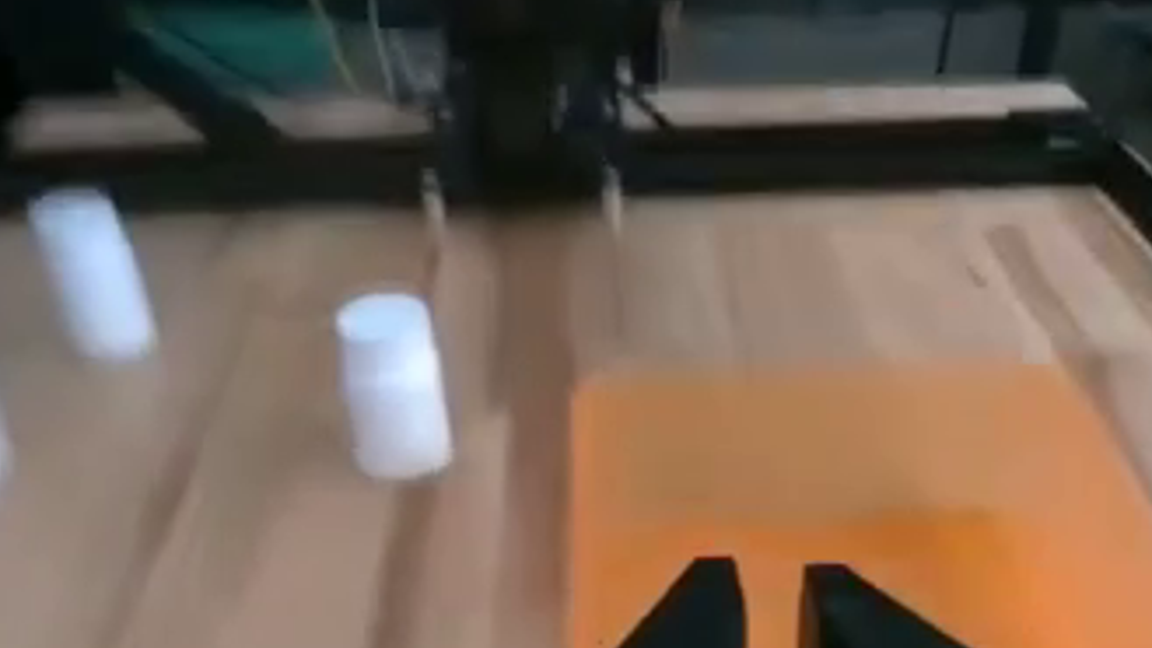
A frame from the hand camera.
Measured end to end, the bottle at <390, 352> is approximately 7.6 cm.
Measured across, the bottle at <390, 352> comes to 4.1 cm.
